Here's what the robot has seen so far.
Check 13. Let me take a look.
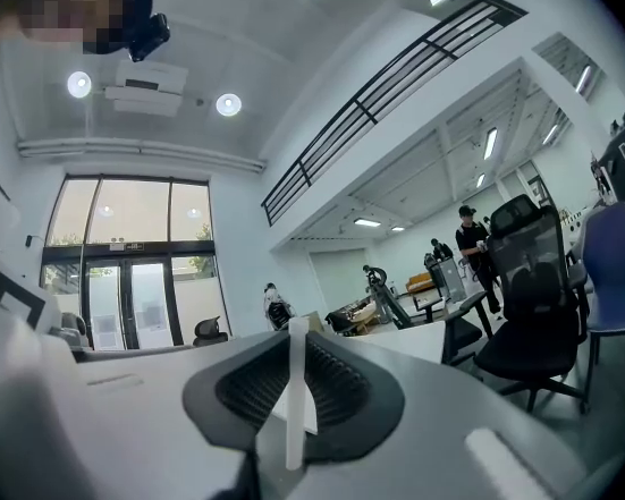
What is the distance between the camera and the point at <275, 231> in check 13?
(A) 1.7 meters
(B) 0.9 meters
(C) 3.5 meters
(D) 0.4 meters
(C) 3.5 meters
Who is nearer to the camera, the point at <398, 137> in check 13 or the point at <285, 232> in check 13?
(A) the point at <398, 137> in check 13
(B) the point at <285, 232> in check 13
(A) the point at <398, 137> in check 13
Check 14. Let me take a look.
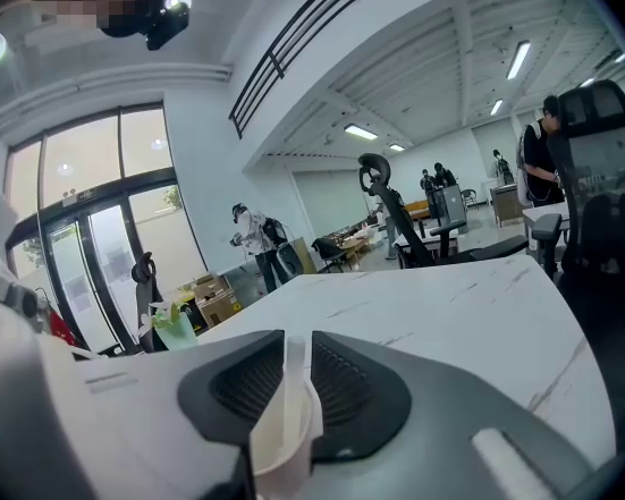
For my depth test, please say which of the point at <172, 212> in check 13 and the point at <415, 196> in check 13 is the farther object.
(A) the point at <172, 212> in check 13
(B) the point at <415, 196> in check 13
(B) the point at <415, 196> in check 13
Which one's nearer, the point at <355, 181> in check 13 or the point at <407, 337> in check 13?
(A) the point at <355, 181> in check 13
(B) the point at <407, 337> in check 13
(B) the point at <407, 337> in check 13
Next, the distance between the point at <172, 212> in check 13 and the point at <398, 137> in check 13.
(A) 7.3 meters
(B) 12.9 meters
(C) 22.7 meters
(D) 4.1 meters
(D) 4.1 meters
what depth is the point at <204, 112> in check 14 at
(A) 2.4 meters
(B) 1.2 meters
(A) 2.4 meters
